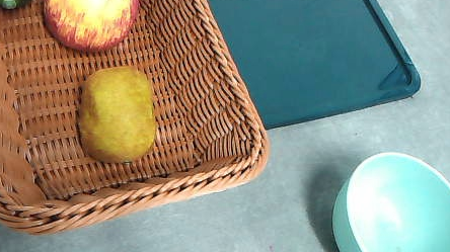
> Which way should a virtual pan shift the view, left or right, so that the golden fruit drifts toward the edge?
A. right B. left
A
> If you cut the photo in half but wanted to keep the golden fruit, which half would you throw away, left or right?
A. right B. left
A
